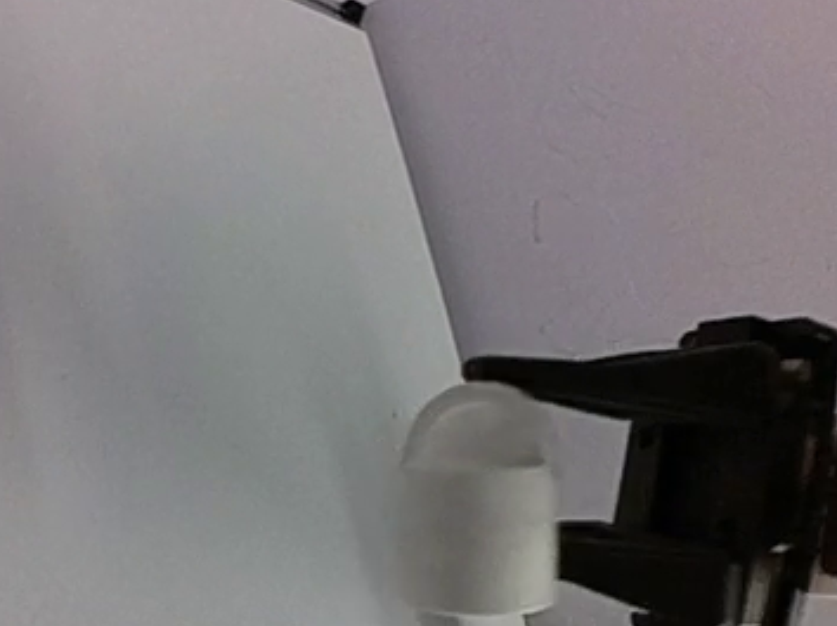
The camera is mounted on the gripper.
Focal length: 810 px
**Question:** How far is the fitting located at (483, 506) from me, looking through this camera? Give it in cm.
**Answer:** 16.2

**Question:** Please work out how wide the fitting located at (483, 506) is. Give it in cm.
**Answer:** 3.5

